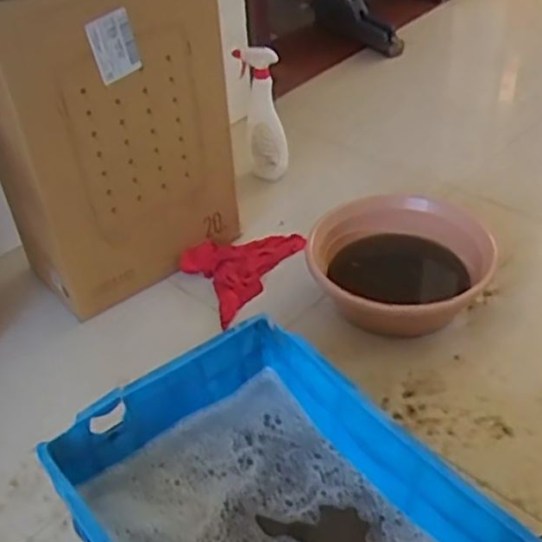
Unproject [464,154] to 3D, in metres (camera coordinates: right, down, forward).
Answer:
(0.625, -0.379, 2.245)

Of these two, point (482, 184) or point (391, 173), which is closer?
point (482, 184)

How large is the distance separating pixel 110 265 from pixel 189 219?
0.599ft

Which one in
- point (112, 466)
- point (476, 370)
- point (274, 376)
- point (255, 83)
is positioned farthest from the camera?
point (255, 83)

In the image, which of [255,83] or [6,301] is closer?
[6,301]

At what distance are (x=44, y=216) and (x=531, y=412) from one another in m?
0.843

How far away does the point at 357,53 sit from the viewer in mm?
2052

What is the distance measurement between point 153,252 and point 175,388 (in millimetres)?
454

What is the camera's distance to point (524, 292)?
123.5 cm

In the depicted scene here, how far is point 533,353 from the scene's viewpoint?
1121mm

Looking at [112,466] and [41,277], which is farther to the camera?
[41,277]

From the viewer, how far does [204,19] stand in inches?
44.10

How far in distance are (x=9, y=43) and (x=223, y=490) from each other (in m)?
0.674

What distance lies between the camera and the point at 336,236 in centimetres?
128.4

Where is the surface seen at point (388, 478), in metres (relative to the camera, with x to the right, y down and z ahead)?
(0.134, 0.238, 0.792)

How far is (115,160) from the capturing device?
1124mm

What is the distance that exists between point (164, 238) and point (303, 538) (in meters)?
0.660

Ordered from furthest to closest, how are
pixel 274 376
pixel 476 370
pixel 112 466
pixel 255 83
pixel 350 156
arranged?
pixel 350 156 > pixel 255 83 > pixel 476 370 > pixel 274 376 > pixel 112 466

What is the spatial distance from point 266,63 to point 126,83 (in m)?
0.449

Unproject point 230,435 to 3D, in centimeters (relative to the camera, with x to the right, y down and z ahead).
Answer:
(-5.3, 21.5, 88.6)

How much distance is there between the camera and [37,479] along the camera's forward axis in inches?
39.26

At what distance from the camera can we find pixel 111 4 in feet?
3.245

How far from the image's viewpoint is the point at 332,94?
1.971 m
